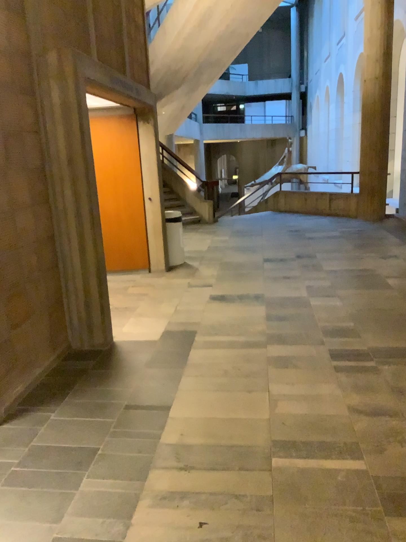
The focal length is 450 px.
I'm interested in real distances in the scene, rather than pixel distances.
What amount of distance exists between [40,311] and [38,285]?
19 cm

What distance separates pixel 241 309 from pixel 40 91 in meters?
2.56

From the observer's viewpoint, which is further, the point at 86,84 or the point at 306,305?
the point at 306,305

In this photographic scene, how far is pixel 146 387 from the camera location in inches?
119

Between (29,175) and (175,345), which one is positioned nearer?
(29,175)

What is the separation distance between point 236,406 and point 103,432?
79 centimetres

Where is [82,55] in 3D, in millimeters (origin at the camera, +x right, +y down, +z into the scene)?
(-917, -1608, 3467)

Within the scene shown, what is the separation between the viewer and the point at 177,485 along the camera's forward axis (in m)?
2.11

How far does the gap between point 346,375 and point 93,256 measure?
6.77 ft

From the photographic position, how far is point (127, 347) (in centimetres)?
367

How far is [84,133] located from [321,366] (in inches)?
94.1

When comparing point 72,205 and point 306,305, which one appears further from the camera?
point 306,305

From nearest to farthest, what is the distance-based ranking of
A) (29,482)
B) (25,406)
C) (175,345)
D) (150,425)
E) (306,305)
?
(29,482), (150,425), (25,406), (175,345), (306,305)

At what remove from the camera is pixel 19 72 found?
303 centimetres

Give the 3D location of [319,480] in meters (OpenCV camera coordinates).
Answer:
(0.54, 0.99, 2.08)

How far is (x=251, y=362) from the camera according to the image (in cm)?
331

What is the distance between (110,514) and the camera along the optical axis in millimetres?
1969

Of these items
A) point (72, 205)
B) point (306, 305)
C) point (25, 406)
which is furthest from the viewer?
point (306, 305)

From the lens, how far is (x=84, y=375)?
323 centimetres

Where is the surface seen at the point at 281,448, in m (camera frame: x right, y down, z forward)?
(0.41, 0.94, 2.32)

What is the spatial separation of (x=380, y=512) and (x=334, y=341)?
5.78 ft

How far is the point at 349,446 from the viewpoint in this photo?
2.30 meters

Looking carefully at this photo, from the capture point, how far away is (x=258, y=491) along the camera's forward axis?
2.04 meters
